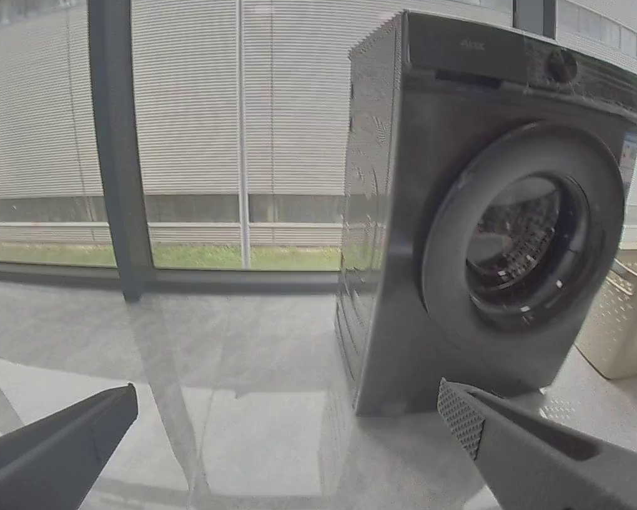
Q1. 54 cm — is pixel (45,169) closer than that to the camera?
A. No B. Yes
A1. A. No

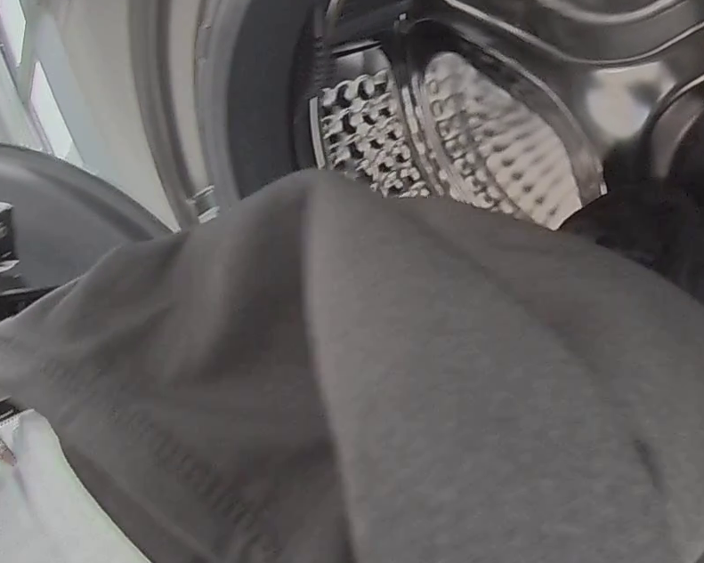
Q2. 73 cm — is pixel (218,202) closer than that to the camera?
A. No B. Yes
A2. B. Yes

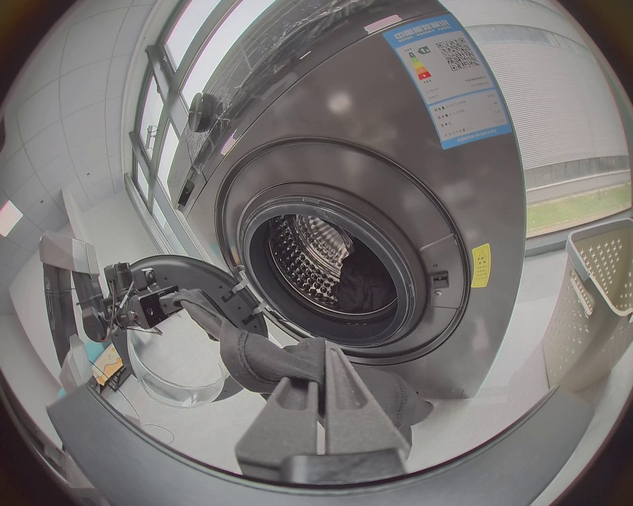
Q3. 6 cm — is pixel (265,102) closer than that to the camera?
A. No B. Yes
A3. A. No

